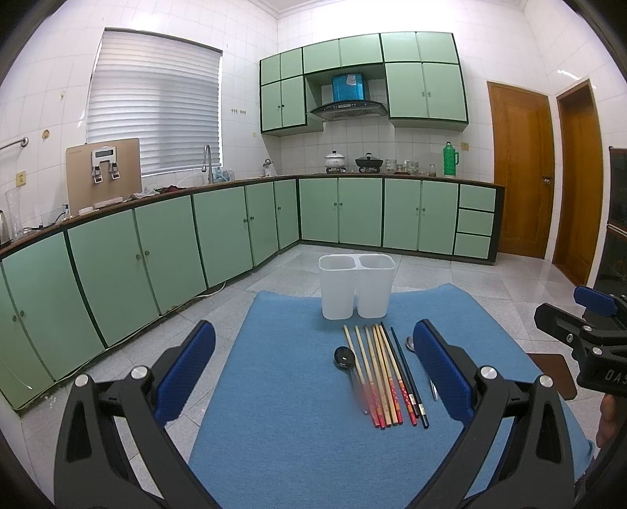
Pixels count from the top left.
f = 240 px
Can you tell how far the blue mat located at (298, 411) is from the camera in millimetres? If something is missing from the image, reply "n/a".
276 mm.
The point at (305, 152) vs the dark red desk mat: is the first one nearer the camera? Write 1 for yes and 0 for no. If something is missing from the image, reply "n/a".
n/a
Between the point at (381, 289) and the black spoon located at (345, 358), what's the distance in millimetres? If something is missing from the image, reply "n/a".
156 mm.
